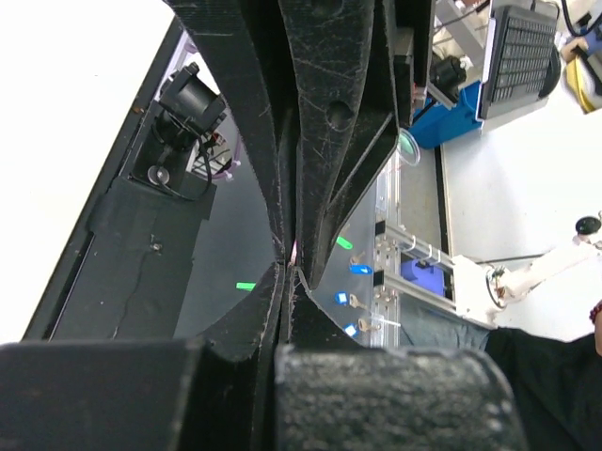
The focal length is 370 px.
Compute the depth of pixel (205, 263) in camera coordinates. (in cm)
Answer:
53.9 centimetres
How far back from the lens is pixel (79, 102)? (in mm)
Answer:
496 millimetres
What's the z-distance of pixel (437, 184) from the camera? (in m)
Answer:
2.678 metres
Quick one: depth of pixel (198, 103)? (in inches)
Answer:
17.8 inches
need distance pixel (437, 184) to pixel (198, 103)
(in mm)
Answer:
2503 millimetres
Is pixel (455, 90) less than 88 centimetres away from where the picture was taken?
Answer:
nope
